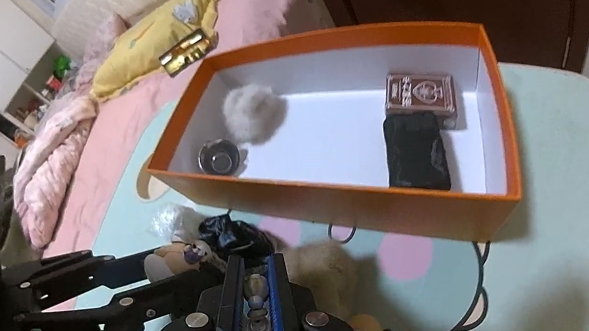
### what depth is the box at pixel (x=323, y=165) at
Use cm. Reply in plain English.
The camera is 22.1 centimetres from the box at pixel (x=323, y=165).

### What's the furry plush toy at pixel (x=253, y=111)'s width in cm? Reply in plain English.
Best guess: 5.9 centimetres.

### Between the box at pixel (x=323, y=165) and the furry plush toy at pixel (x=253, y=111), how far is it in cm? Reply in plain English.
Approximately 8.1 centimetres.

